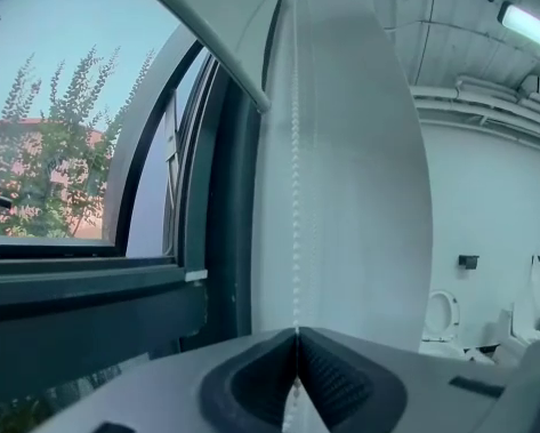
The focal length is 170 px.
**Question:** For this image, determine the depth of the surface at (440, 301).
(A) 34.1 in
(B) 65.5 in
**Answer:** (A) 34.1 in

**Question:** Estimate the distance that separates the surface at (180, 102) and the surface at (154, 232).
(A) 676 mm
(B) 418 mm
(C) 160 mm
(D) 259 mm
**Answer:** (D) 259 mm

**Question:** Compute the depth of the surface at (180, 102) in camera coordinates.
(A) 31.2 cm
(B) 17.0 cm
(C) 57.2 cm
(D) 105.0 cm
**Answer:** (A) 31.2 cm

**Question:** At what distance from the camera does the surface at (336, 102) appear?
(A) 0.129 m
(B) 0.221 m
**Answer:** (B) 0.221 m

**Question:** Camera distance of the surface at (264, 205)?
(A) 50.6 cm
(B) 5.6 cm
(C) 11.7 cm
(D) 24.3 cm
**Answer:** (D) 24.3 cm

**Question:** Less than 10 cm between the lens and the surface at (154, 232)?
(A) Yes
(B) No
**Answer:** (B) No

